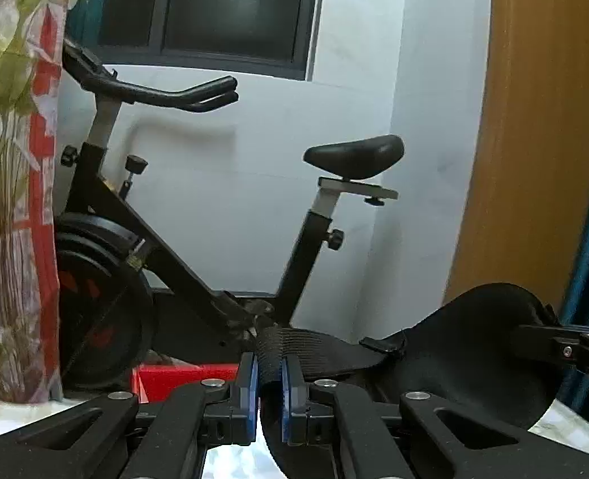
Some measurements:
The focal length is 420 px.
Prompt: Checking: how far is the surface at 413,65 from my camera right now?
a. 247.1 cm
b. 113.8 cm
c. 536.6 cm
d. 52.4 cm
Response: b.

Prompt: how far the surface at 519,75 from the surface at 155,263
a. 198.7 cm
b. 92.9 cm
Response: b.

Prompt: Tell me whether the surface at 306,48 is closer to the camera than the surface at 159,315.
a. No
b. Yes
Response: a.

